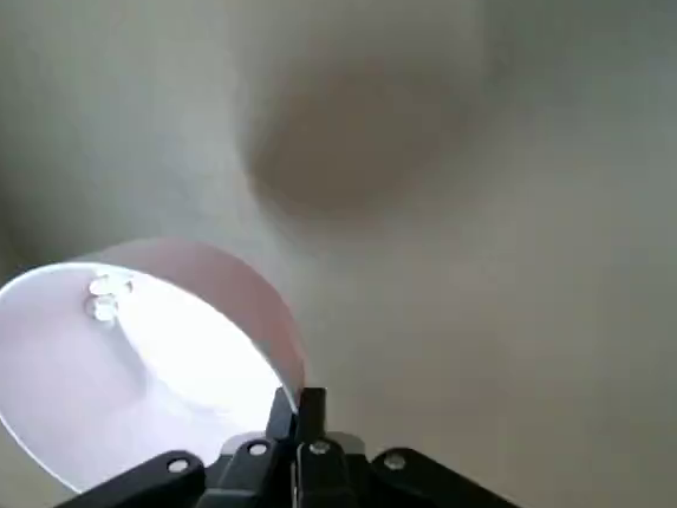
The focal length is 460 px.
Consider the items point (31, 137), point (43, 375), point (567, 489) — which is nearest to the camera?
point (43, 375)

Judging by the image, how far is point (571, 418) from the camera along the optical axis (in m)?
0.298

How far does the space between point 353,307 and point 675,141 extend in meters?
0.182

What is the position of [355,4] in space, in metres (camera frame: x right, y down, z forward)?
(0.007, -0.110, 0.199)

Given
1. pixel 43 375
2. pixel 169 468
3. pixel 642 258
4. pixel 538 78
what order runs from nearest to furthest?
pixel 169 468 < pixel 43 375 < pixel 538 78 < pixel 642 258

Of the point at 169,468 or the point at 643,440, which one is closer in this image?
the point at 169,468

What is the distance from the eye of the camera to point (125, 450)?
0.182m

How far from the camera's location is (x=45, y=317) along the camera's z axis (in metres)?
0.162

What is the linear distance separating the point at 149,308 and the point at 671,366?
0.928ft

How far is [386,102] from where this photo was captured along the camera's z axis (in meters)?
0.218

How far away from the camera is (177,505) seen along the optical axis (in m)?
0.096

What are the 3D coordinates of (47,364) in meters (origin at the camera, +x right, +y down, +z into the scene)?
(-0.109, 0.042, 0.169)

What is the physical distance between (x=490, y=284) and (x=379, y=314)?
0.068m

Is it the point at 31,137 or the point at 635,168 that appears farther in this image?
the point at 31,137

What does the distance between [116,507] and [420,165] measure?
7.50 inches

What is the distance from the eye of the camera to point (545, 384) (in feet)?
0.942

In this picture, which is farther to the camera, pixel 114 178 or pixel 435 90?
pixel 114 178

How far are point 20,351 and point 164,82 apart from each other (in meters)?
0.145

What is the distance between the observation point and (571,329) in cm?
26.3

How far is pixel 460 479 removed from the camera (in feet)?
0.320

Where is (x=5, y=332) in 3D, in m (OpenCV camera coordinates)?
(-0.110, 0.026, 0.148)

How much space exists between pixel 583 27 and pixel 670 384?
21.1 cm

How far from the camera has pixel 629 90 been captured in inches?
7.78
